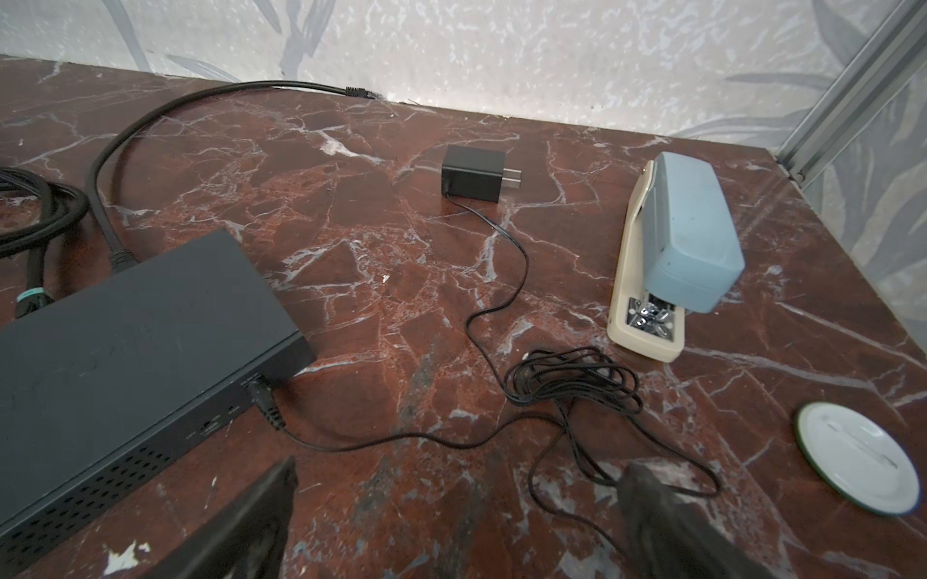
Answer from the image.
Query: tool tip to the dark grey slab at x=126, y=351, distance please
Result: I estimate 167 millimeters.
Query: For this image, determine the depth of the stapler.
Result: It's roughly 158 millimeters from the lens.
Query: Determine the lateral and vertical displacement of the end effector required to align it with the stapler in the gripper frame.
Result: The offset is 116 millimeters to the right and 37 millimeters up.
